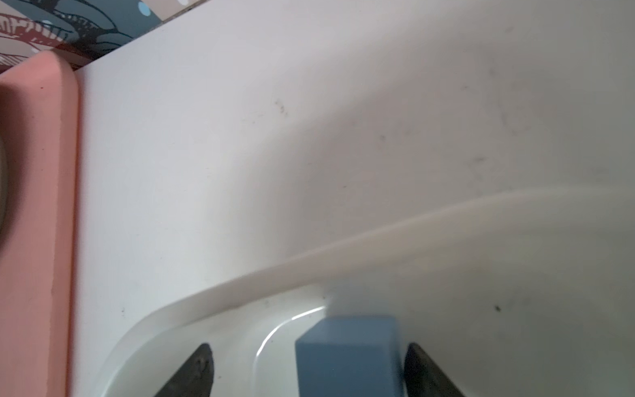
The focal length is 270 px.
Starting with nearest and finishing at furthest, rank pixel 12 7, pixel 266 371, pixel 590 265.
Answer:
1. pixel 590 265
2. pixel 266 371
3. pixel 12 7

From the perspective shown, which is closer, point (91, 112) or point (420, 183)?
point (420, 183)

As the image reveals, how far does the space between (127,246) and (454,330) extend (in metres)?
0.18

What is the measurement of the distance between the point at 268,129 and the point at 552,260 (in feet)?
0.41

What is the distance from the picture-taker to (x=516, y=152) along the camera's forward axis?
0.327ft

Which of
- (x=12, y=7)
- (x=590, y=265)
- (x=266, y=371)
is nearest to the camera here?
(x=590, y=265)

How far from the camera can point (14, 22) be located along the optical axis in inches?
7.90

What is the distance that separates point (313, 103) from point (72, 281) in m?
0.20

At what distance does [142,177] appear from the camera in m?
0.17

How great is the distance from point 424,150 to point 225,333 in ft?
0.40

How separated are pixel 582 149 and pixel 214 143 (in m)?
0.16

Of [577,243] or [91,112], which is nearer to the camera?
[577,243]

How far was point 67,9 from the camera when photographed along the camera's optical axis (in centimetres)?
19.5

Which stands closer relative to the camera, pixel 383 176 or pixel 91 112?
pixel 383 176

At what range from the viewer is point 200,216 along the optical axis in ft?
0.49

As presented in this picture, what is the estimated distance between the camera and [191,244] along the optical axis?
0.15m

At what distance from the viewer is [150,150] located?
6.63 inches

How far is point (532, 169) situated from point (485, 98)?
29 mm

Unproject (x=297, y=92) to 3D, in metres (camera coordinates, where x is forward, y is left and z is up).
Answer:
(0.134, 0.010, 0.049)

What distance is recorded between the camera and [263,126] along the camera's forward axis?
0.457ft

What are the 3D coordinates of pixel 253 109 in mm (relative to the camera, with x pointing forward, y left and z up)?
(143, 34, 44)

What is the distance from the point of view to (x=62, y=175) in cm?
18.3

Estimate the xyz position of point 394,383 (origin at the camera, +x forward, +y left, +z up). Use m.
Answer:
(0.081, -0.023, -0.051)
